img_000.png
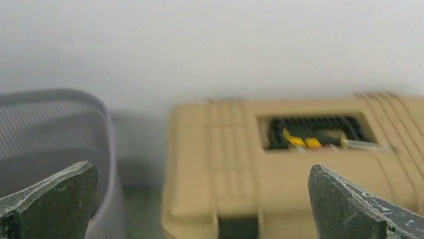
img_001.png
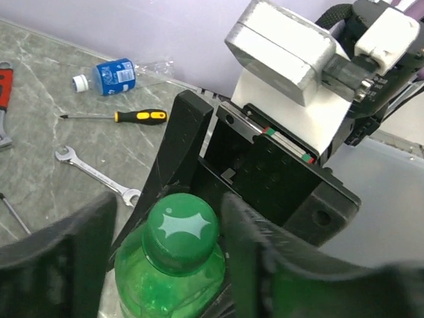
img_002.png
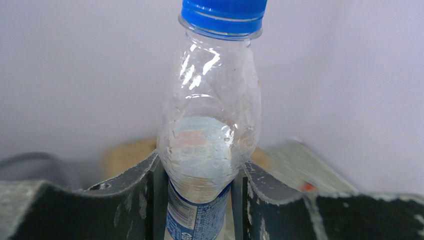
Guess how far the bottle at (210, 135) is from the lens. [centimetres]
9.8
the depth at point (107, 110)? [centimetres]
57.4
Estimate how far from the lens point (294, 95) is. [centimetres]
83.4
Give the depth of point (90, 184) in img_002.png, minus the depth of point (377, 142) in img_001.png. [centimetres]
-15.5
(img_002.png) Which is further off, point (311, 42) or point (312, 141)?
point (312, 141)
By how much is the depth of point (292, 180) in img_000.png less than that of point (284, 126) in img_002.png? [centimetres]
43.8
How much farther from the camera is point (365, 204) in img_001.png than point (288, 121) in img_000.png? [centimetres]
14.4
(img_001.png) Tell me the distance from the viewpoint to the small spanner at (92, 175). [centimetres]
51.3
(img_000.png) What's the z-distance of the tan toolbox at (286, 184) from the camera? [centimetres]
46.6
